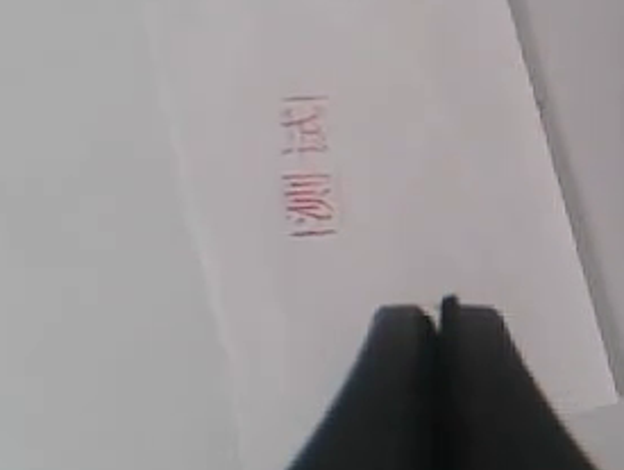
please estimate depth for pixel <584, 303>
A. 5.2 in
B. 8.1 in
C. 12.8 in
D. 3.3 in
C

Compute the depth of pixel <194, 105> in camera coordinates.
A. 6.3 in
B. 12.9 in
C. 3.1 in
B

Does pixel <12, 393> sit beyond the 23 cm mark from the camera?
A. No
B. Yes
B

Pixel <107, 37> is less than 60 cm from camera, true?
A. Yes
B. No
A

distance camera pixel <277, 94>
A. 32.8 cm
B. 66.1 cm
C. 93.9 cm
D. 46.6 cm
A

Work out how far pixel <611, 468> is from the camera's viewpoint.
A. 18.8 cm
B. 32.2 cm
B

